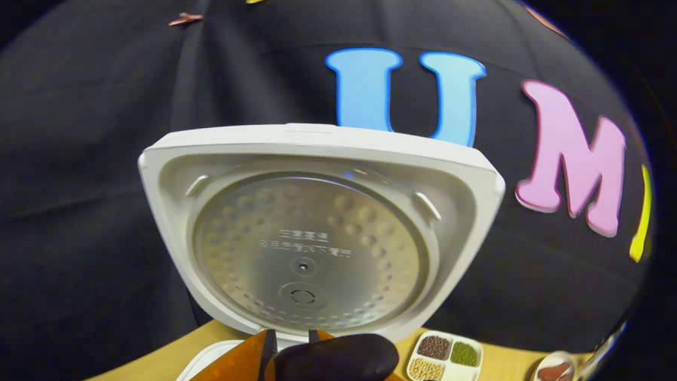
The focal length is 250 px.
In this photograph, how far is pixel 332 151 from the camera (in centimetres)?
12.0

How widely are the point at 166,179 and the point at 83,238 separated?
0.810 metres

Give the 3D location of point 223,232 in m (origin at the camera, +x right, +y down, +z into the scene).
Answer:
(-0.081, 0.033, 0.157)

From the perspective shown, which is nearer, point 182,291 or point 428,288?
point 428,288

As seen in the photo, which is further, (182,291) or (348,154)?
(182,291)

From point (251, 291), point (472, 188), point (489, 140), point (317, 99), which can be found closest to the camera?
point (472, 188)

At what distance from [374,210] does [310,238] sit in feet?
0.154

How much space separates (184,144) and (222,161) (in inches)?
1.08

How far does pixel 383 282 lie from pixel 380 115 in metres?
0.390

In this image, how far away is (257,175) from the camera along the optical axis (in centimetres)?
13.6

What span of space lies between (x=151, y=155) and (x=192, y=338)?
1.343 feet

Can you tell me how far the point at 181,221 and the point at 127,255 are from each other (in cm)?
81.5

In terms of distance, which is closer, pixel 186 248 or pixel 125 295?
pixel 186 248

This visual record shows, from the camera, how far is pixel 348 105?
47.6 centimetres

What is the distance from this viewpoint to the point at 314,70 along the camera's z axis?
0.489m

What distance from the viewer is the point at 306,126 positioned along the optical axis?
14.6 cm

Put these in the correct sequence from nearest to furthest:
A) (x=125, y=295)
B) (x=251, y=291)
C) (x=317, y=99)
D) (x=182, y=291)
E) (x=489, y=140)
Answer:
(x=251, y=291), (x=489, y=140), (x=317, y=99), (x=125, y=295), (x=182, y=291)

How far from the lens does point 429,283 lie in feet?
0.504

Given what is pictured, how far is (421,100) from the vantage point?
0.434 metres

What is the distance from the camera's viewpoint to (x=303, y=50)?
48.3 cm

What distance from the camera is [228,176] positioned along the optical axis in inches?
5.31

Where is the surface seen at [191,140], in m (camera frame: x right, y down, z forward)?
(-0.086, -0.038, 0.126)

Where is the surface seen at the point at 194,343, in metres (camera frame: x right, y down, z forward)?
(-0.248, 0.309, 0.297)
